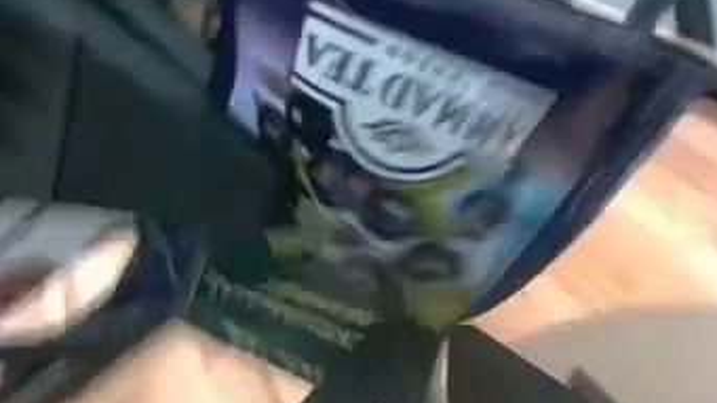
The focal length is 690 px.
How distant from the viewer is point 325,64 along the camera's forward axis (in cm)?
9.4

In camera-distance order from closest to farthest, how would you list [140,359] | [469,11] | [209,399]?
[469,11], [209,399], [140,359]

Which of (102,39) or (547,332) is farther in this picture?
(547,332)

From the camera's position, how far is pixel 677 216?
0.455 metres

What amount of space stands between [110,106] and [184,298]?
0.031 m

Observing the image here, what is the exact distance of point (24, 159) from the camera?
0.352 feet

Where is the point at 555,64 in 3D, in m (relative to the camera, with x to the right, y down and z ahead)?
(0.026, -0.018, 0.090)

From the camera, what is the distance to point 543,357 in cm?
43.1

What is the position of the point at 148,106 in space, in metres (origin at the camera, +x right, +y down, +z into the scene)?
(-0.030, -0.014, 0.100)

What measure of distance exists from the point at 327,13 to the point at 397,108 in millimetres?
16

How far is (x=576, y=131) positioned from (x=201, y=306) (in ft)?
0.203

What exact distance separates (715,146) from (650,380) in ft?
0.611

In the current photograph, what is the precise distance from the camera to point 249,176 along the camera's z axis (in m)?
0.100

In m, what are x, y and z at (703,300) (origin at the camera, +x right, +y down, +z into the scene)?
(0.209, 0.060, 0.408)

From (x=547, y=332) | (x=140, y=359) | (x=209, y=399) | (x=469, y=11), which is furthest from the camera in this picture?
(x=140, y=359)

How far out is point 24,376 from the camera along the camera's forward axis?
0.633m

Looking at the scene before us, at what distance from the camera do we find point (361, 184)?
0.099 meters

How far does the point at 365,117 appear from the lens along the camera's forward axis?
0.095 metres

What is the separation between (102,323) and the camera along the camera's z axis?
0.609m

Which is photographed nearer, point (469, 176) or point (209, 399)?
point (469, 176)

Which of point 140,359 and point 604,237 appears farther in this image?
point 140,359

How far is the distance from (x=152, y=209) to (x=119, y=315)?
55.5cm

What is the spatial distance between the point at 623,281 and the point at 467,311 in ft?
1.221
